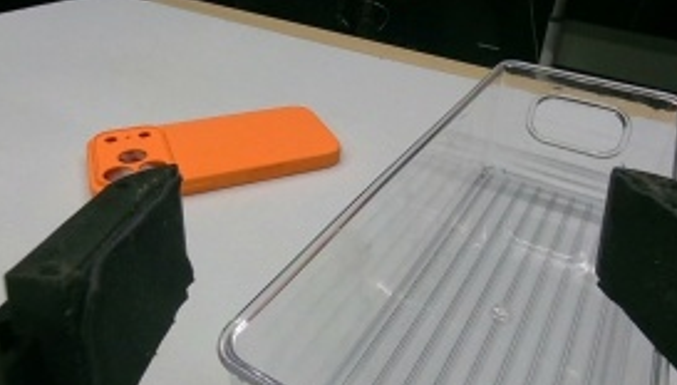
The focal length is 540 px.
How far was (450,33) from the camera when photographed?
6.577 ft

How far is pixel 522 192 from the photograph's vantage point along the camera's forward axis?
0.331 meters

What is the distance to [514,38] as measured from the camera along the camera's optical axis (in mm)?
1872

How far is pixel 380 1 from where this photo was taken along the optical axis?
6.790ft

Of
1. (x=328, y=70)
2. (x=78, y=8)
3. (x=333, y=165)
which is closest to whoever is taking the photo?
(x=333, y=165)

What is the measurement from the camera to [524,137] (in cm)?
33.5

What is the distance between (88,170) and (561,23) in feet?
5.292

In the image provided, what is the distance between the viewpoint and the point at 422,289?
0.256 metres

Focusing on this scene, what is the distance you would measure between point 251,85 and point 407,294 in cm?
26.3

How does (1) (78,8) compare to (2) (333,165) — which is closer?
(2) (333,165)

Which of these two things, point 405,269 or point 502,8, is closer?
point 405,269

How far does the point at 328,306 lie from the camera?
188 mm

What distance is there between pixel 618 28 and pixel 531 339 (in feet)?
5.304

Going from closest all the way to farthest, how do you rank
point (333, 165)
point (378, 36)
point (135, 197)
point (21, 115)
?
point (135, 197), point (333, 165), point (21, 115), point (378, 36)

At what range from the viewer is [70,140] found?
0.362 m

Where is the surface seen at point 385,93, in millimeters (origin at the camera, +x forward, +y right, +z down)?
(451, 40, -84)

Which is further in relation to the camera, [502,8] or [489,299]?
[502,8]

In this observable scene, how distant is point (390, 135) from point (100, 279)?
0.333m

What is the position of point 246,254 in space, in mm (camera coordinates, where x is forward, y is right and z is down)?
(274, -46, 31)

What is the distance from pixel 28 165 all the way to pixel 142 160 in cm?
7.6

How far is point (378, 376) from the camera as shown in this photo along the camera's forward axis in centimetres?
21.4

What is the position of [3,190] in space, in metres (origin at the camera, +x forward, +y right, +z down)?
(0.312, -0.192, -0.002)

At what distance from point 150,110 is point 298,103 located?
4.45 inches
